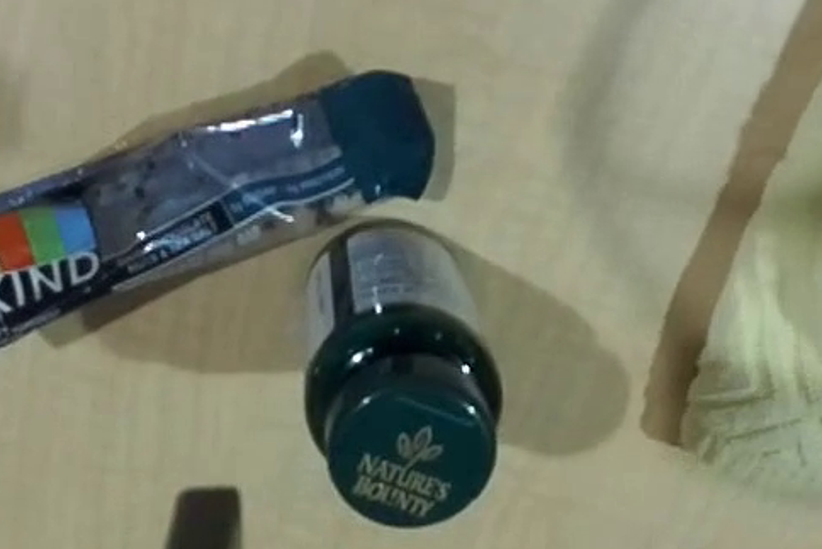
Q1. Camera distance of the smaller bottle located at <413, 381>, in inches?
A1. That's 11.1 inches.

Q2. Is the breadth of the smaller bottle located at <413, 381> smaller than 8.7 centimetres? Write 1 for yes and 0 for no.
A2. 1

